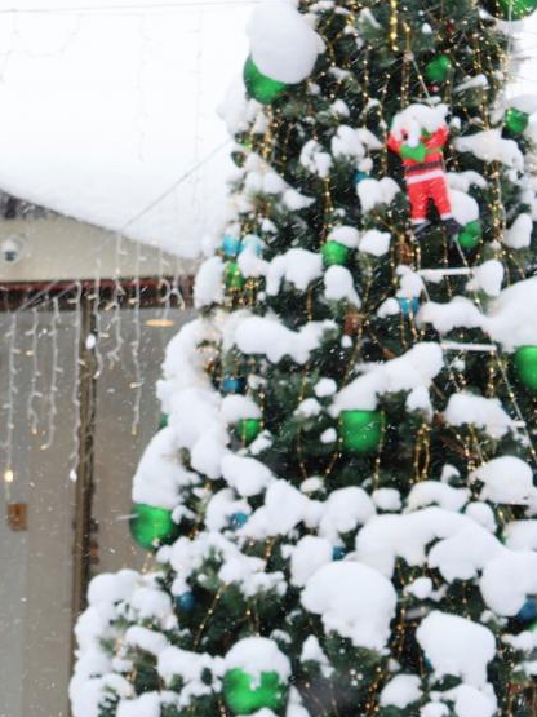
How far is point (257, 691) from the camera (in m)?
10.484
